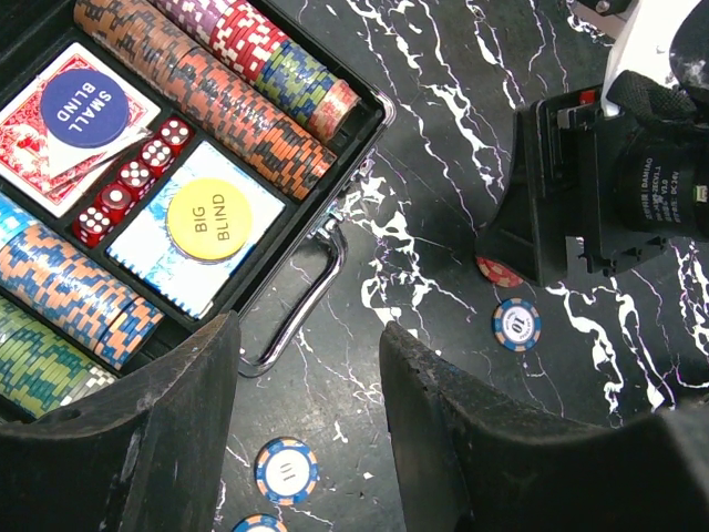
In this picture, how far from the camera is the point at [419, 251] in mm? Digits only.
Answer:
358
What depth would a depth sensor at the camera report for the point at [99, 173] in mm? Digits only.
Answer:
268
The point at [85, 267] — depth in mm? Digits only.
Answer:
247
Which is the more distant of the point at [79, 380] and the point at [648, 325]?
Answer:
point at [648, 325]
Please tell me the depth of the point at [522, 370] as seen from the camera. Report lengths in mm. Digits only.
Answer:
372
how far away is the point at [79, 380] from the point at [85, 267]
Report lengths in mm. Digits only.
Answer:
60
